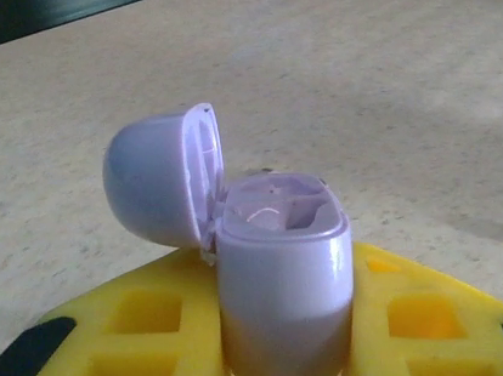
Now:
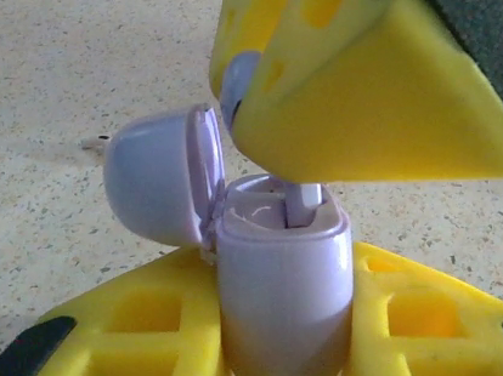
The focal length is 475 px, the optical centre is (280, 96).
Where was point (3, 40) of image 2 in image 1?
[186, 75]
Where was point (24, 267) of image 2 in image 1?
hidden
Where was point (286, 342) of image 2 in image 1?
moved
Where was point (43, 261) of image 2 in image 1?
hidden
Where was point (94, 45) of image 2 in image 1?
[259, 89]
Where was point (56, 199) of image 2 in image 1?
hidden
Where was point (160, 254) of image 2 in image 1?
hidden
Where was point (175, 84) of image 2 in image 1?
[328, 133]
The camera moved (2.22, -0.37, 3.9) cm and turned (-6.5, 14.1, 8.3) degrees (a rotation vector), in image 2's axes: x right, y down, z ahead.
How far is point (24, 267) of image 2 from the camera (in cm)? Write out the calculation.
Same point in image 1: hidden, so can't triangulate
Estimated depth ≈ 24.4 cm
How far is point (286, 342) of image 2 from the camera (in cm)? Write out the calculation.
Same point in image 1: it moved, so can't triangulate
Estimated depth ≈ 6.1 cm
